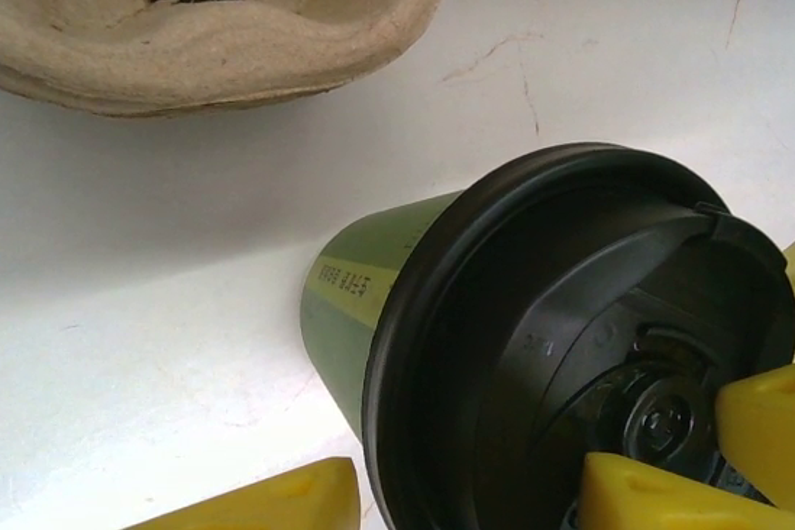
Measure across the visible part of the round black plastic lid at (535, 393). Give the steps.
Real size: about 7.7 cm
Edge pixels: (385, 519), (742, 222)
Size in the image = sqrt((742 - 385)^2 + (519 - 222)^2) = 464 px
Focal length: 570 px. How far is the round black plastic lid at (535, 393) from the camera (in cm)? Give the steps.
Distance from the camera = focal length * real size / size in the image = 570 * 7.7 / 464 = 9.5 cm
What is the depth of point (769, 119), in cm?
29.6
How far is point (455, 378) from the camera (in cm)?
8.8
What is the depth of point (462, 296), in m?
0.09
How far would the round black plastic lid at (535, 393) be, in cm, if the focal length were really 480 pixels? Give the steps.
Distance from the camera = focal length * real size / size in the image = 480 * 7.7 / 464 = 8.0 cm
